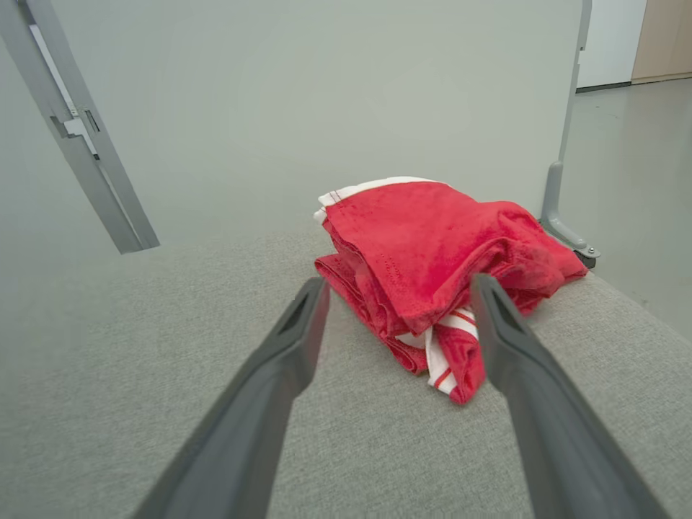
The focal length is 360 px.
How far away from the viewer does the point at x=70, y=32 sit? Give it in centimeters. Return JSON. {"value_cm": 56}
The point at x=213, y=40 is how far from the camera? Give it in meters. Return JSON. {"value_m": 0.61}
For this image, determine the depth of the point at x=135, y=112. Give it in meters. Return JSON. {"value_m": 0.64}
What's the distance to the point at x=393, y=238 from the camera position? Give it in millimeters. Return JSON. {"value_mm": 257}
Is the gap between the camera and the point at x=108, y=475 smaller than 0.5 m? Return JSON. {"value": true}
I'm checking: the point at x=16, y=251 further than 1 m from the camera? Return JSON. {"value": false}
